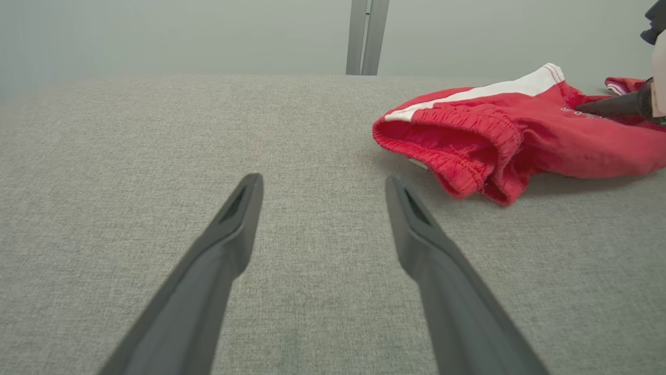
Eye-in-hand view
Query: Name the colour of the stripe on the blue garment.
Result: The garment is red; its stripe is white.
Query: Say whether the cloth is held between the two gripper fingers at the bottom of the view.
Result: No, the space between those two fingers is empty.
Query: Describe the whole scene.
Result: A crumpled red garment with a white stripe and a gathered elastic edge lies on a grey, fabric-like surface. Two dark gripper fingers reach in from the bottom, and part of another device with a dark tip is at the right edge touching the cloth. Behind the surface is a pale wall with a grey vertical post.
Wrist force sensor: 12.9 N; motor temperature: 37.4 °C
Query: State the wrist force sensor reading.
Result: 12.9 N
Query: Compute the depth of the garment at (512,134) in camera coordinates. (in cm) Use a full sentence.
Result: The range from the camera to the garment at (512,134) is 19.0 centimeters.
